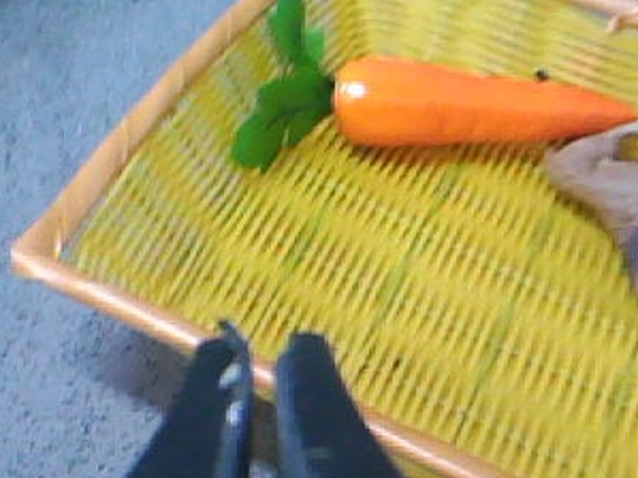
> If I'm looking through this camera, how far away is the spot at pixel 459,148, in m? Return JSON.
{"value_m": 0.506}
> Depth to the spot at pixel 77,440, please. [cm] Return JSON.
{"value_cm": 38.4}
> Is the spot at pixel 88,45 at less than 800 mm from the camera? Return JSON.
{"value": true}
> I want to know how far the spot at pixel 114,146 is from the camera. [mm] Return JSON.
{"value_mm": 396}
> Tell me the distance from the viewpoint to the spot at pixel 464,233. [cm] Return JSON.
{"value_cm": 46.5}
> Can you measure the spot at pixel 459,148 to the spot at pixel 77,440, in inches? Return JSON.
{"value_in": 9.0}
